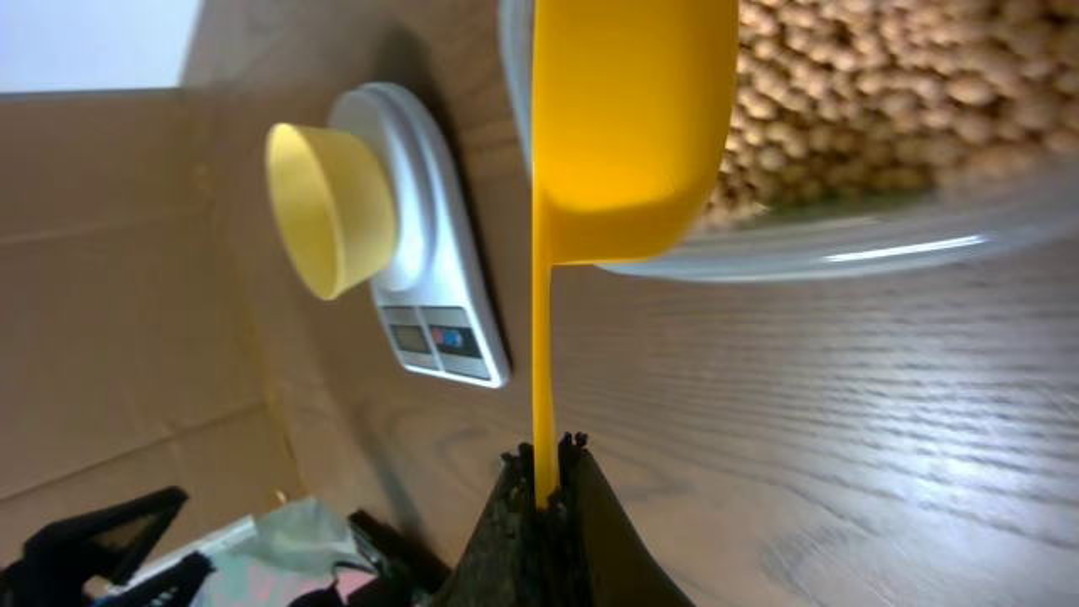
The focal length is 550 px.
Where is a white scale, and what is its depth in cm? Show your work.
Location: (429, 292)
Edges: (374, 84), (453, 380)
Apparent size = √((453 − 374)² + (380 − 84)²) = 306 px
Physical size ≈ 21.5 cm
Depth = focal length × physical size ÷ apparent size = 550 × 21.5 ÷ 306 = 38.6 cm
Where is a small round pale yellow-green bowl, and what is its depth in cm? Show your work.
Location: (334, 213)
Edges: (307, 127), (359, 282)
Apparent size = √((359 − 307)² + (282 − 127)²) = 163 px
Physical size ≈ 10.0 cm
Depth = focal length × physical size ÷ apparent size = 550 × 10.0 ÷ 163 = 33.7 cm
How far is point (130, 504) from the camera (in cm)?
37.7
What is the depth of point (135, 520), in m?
0.380
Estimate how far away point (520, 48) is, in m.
0.183
